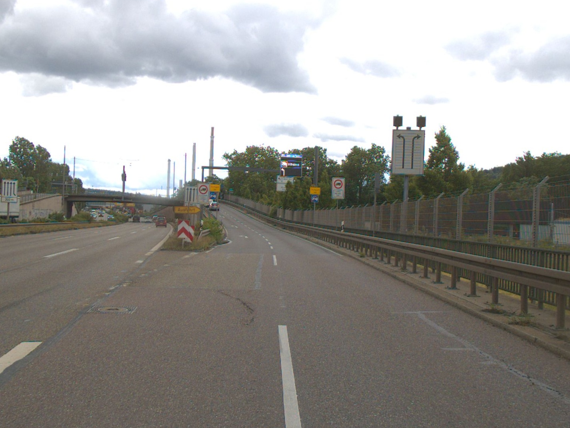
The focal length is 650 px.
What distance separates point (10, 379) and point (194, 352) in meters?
2.05

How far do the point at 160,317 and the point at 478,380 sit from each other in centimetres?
503

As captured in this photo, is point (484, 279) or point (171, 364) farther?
point (484, 279)

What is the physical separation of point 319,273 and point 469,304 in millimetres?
7304

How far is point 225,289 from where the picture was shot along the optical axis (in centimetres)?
1369

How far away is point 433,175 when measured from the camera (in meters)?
26.7

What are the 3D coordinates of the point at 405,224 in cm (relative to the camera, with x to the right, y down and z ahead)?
(459, 40, 2484)

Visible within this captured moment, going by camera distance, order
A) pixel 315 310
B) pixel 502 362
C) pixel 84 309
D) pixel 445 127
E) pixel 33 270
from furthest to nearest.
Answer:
pixel 445 127 → pixel 33 270 → pixel 315 310 → pixel 84 309 → pixel 502 362

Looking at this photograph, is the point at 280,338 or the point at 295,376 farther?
the point at 280,338

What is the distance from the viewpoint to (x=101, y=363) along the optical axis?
6567 mm

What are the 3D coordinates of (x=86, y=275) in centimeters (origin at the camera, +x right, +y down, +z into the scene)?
(-509, 150, 1633)

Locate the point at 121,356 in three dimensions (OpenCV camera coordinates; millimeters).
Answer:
(-1794, 1486, 7002)

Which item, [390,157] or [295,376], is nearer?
[295,376]

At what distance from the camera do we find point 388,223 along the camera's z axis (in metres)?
28.4

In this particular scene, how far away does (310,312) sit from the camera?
418 inches

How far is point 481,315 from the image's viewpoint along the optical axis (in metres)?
10.7

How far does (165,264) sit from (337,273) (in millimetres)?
5555

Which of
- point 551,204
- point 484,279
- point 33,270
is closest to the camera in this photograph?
point 551,204

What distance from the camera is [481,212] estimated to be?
51.8 feet

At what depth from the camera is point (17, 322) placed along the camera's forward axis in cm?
899

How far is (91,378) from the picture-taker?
5872 mm

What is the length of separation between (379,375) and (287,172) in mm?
64571

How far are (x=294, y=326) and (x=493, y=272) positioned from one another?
4.48 m
